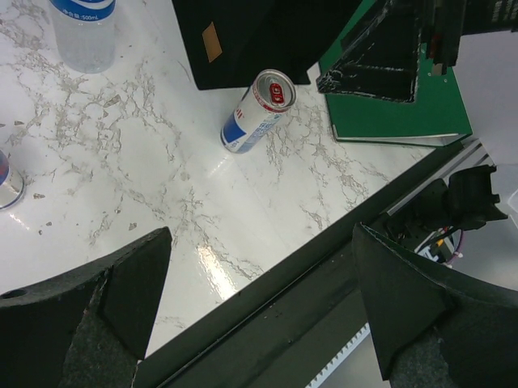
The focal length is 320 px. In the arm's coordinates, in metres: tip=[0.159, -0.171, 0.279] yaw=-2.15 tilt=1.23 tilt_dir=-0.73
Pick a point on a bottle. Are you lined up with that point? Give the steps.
Bottle: pixel (83, 23)
Spot straight below the gripper: (172, 275)
Error right in the image ≈ -0.128 m
Error up in the image ≈ 0.249 m
Image right, in the arm's axes = (cos(yaw), sin(yaw)) = (cos(-2.15), sin(-2.15)) = (-0.547, -0.837)
Image up, in the arm's axes = (-sin(yaw), cos(yaw)) = (0.837, -0.547)
Move = error right × image right + error up × image up = -0.128 × (-0.547, -0.837) + 0.249 × (0.837, -0.547) = (0.278, -0.029) m
Target = tip + move = (0.159, -0.171) + (0.278, -0.029) = (0.437, -0.200) m
Length of the move = √(0.278² + (-0.029)²) = 0.280 m
Lined up (within 0.02 m)? 0.280 ≥ 0.02, so no
